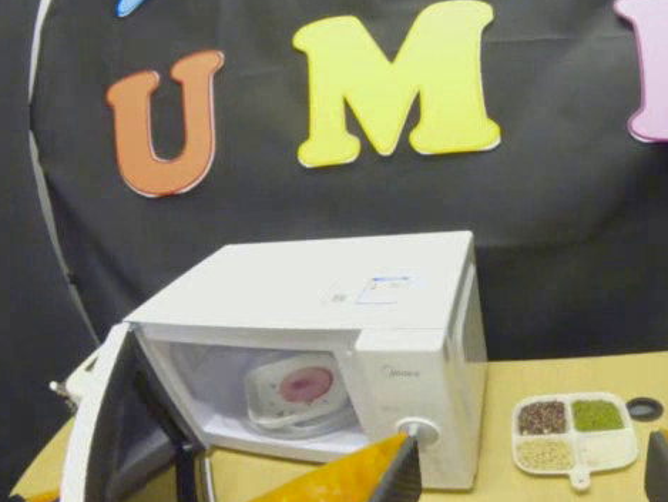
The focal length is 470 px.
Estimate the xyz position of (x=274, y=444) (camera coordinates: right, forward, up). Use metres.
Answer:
(-0.102, 0.561, -0.282)

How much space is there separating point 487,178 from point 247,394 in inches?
21.73

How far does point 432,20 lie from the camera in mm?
673

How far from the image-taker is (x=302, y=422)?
586mm

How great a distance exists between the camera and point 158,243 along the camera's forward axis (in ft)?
3.342

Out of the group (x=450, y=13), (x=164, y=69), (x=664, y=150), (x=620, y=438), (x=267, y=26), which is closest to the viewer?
(x=620, y=438)

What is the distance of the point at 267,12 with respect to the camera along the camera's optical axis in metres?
0.741

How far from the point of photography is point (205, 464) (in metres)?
0.578

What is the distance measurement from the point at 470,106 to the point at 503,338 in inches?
19.13

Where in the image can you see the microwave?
[312, 355]

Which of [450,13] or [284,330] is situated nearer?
[284,330]

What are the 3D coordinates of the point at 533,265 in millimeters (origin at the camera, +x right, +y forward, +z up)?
(343, 728, -29)

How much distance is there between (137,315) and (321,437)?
0.299 metres

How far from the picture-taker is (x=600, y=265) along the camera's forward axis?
677 millimetres

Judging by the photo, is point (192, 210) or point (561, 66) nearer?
point (561, 66)

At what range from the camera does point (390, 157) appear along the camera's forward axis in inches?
30.38

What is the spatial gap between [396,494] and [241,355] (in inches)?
25.12

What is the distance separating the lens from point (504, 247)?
2.424ft
